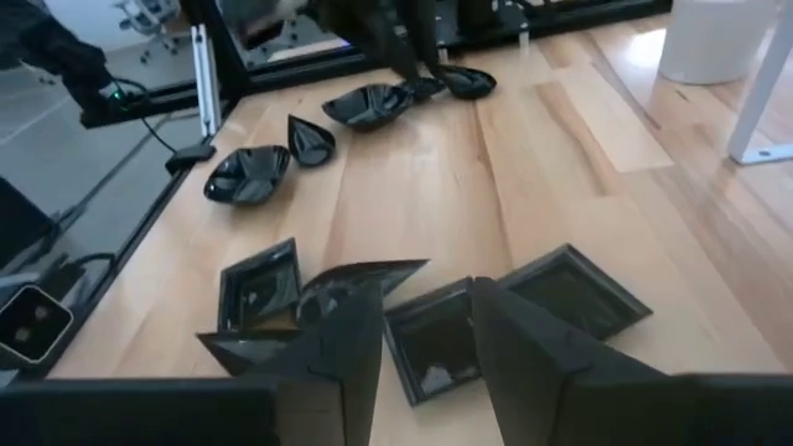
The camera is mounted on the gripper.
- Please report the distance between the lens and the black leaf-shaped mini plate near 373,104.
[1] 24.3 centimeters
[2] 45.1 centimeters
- [2]
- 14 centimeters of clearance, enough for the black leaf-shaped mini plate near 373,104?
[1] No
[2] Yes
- [2]
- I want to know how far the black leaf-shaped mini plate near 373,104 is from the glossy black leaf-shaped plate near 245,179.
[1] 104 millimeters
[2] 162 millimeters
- [2]
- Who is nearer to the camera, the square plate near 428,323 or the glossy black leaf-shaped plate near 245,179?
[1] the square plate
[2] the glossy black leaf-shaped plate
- [1]
